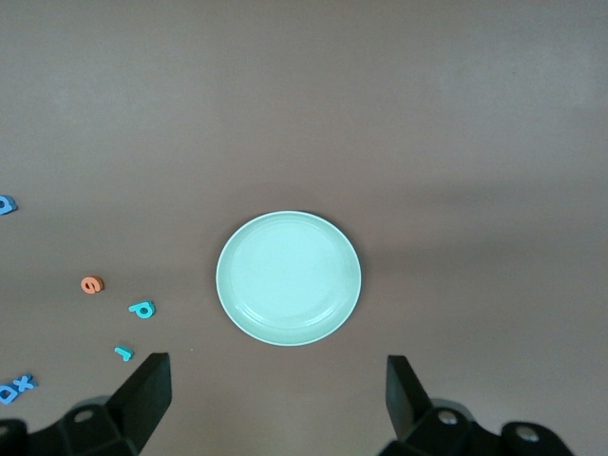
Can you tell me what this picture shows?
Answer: A round mint-green plate lies on a plain grey-beige surface, with a few small blue, teal and orange letter-shaped pieces to its left and two black gripper fingers at the bottom edge.
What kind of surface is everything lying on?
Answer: A plain grey-beige surface
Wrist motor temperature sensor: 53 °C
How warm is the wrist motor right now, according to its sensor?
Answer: 53 °C
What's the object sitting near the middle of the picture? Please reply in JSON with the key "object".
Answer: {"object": "mint-green plate"}
Depth to the green plate @ (290,277), please. In m, please. Format: JSON
Answer: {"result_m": 0.52}
